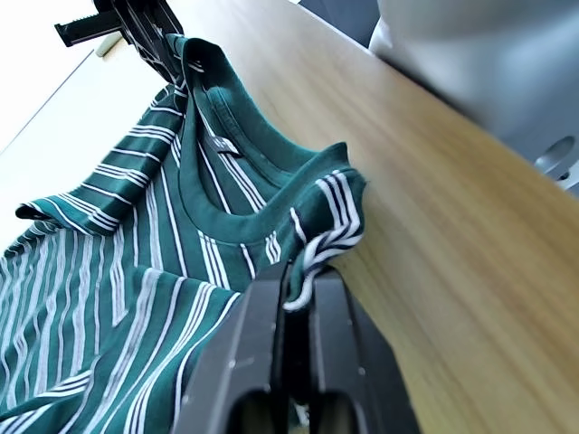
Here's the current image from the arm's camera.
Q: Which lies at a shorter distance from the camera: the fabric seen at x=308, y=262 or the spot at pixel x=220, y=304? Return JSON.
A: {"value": "fabric seen at x=308, y=262"}
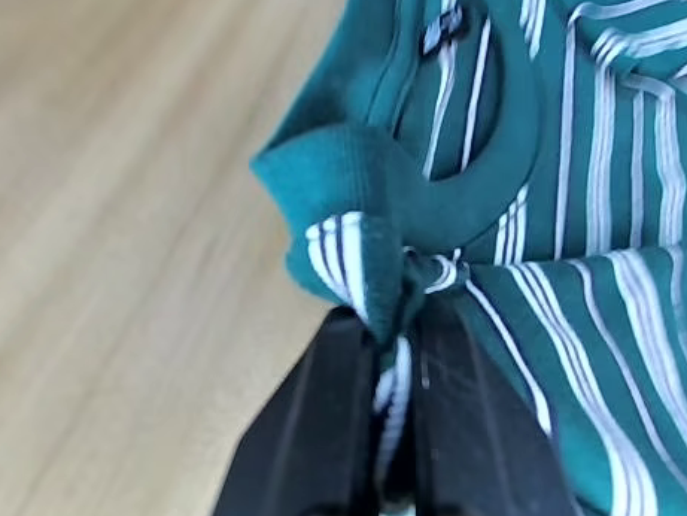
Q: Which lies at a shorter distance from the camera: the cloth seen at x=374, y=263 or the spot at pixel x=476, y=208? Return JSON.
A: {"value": "cloth seen at x=374, y=263"}
